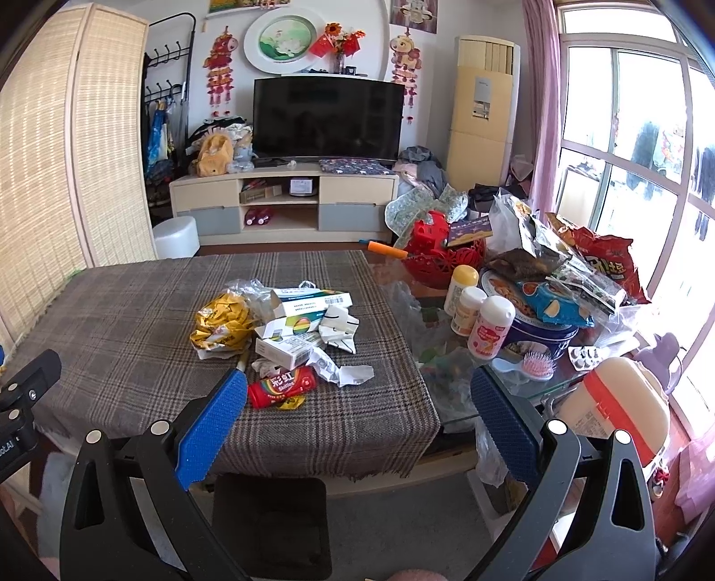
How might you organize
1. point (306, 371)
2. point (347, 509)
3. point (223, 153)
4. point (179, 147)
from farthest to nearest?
point (179, 147), point (223, 153), point (347, 509), point (306, 371)

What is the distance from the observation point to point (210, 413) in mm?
78

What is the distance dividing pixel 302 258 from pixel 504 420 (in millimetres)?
656

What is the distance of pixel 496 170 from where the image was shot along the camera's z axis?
1.58 meters

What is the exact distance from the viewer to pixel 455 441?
1.622ft

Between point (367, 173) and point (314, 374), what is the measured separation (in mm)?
1451

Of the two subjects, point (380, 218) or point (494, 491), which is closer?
point (494, 491)

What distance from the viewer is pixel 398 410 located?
0.34 meters

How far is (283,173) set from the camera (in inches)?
58.33

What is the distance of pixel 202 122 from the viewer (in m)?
1.57

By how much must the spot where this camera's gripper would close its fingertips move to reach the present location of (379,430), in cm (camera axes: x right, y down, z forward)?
(2.6, 13.4, 18.4)

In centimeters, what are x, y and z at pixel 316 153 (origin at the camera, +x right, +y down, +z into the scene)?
(-29.2, -101.0, 178.5)

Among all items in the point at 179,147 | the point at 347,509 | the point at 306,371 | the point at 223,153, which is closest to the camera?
the point at 306,371

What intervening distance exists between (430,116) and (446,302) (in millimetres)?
1988

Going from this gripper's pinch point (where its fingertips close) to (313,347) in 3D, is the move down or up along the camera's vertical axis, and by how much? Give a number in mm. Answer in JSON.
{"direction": "down", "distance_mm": 34}

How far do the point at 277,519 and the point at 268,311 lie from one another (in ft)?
1.12

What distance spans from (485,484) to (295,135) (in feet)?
7.04

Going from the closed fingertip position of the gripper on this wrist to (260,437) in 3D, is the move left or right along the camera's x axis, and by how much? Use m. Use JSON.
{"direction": "left", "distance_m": 0.119}

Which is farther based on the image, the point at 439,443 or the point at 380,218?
the point at 380,218

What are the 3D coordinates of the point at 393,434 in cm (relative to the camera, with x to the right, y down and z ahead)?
(4.6, 17.7, 31.2)

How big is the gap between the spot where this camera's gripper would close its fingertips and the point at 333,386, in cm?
25.8

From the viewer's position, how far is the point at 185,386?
13.01 inches

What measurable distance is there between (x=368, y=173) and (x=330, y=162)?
36.7cm

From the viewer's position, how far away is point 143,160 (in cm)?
145.3

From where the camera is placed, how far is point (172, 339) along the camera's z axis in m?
0.41

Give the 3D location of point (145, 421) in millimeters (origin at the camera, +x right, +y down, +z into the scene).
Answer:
(-294, 178, 264)

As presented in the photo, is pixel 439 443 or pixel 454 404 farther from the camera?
pixel 439 443
